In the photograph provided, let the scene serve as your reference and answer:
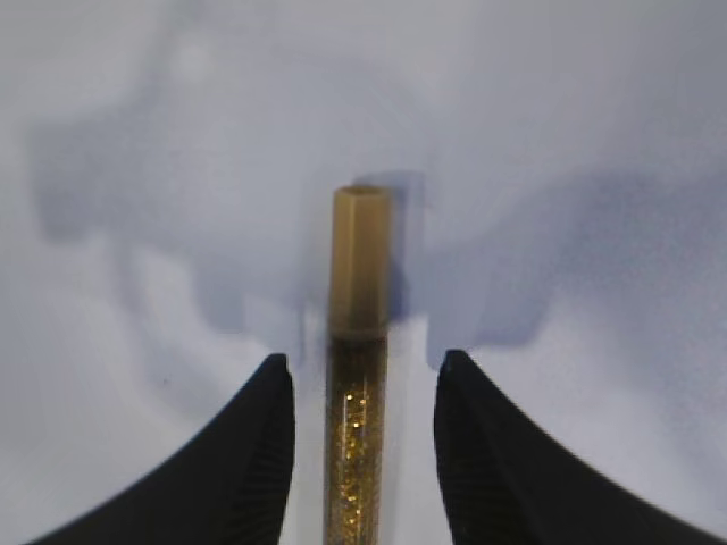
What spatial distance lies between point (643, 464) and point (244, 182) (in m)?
0.119

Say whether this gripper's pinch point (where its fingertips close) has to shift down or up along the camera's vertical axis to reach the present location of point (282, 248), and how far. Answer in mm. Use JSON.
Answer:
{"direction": "up", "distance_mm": 26}

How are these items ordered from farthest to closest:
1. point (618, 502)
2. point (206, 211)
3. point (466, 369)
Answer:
point (206, 211) → point (466, 369) → point (618, 502)

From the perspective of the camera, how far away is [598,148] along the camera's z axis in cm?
11.7

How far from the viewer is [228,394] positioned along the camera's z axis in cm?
14.3

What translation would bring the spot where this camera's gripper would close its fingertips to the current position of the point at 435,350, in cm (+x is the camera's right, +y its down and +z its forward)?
(1.8, -0.2, 1.4)

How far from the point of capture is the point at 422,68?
4.52 inches

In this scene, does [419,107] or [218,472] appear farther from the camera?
[419,107]

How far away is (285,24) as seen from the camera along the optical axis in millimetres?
114

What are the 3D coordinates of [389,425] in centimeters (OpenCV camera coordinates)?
(0.6, 4.4, 14.2)

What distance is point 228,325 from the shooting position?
137 millimetres

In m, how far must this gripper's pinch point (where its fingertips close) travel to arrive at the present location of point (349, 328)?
0.009

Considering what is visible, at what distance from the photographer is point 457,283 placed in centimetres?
12.9

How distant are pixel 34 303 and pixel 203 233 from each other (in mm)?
49

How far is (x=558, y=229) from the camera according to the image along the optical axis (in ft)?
0.403

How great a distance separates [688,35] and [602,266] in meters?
0.049

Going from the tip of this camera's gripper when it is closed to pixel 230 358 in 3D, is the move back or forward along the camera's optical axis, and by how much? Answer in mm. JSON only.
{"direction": "forward", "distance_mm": 19}

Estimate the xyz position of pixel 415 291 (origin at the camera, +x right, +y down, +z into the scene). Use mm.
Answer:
(12, 9, 130)

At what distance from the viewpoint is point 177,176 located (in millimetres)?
126

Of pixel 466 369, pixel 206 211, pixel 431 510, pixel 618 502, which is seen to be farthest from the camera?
pixel 431 510

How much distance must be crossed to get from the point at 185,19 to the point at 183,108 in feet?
0.058

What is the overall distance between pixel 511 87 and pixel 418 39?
0.070 feet

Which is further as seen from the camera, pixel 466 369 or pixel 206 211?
pixel 206 211

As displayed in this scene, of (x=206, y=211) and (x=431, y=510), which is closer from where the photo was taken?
(x=206, y=211)

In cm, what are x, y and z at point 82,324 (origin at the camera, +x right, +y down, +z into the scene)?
(-7.1, 1.8, 14.0)

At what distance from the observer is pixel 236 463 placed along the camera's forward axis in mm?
77

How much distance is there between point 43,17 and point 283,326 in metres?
0.084
